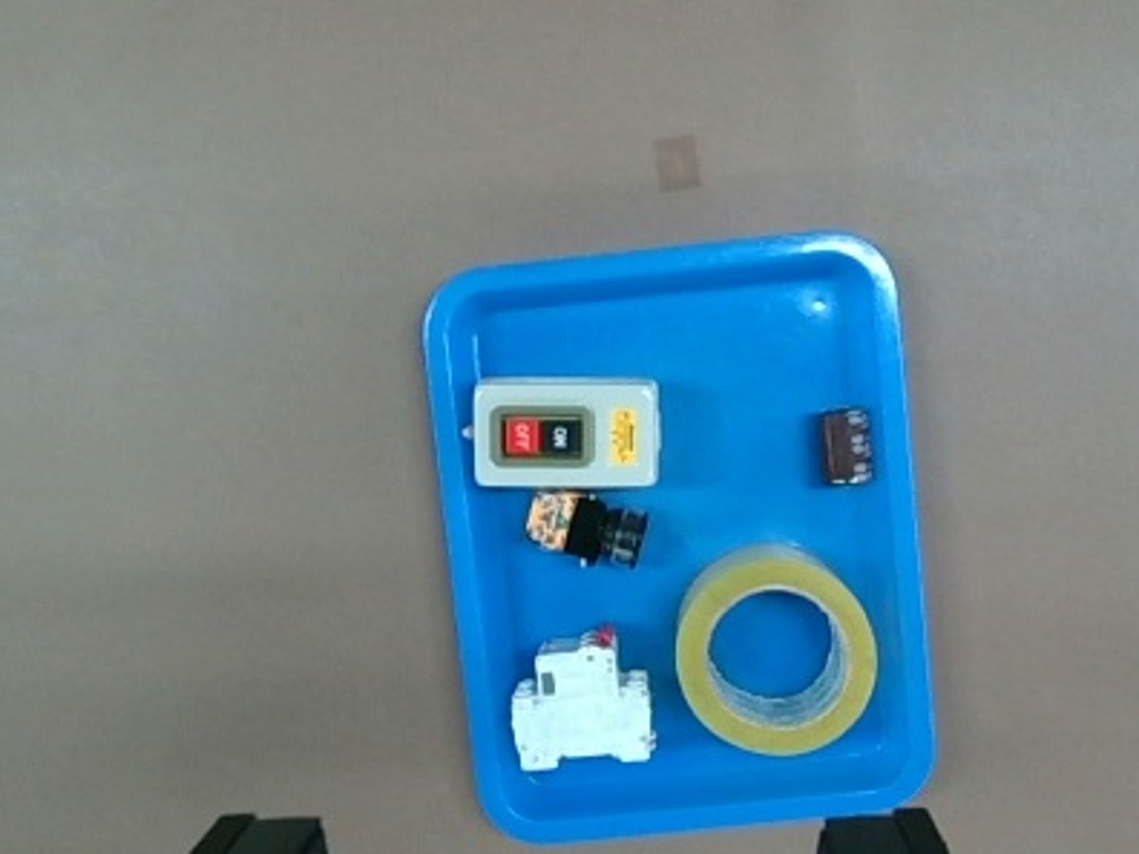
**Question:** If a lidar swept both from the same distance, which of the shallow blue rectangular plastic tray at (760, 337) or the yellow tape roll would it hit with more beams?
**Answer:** The shallow blue rectangular plastic tray.

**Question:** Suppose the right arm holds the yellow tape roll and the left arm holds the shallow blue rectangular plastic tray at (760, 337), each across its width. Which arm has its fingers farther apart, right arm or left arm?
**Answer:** Left arm.

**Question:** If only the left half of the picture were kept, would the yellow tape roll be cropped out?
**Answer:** Yes.

